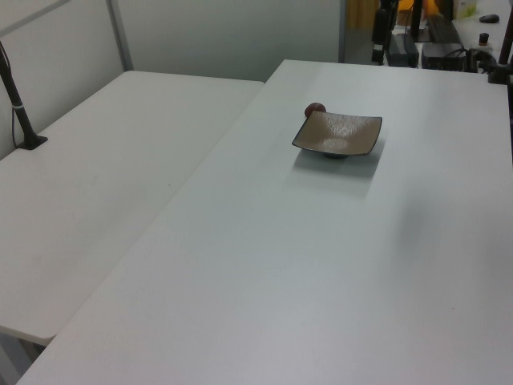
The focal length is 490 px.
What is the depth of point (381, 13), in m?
0.928
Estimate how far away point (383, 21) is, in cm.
93.1
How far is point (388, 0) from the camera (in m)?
0.939
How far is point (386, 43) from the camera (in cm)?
106.0
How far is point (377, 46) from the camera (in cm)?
97.2
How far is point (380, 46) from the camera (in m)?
0.970
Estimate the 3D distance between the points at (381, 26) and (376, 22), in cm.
1.3
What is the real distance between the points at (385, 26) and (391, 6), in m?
0.049
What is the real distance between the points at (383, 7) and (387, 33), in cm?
4.9
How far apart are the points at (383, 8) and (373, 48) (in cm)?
7.7
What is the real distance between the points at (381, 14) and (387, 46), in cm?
14.5
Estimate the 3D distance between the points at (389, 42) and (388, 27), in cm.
9.7
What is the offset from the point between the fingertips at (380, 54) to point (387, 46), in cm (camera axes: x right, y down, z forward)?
2.3, -2.5, 2.9
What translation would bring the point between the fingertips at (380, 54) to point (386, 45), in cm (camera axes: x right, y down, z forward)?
2.1, -2.9, 2.7
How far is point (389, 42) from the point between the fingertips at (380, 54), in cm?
4.7
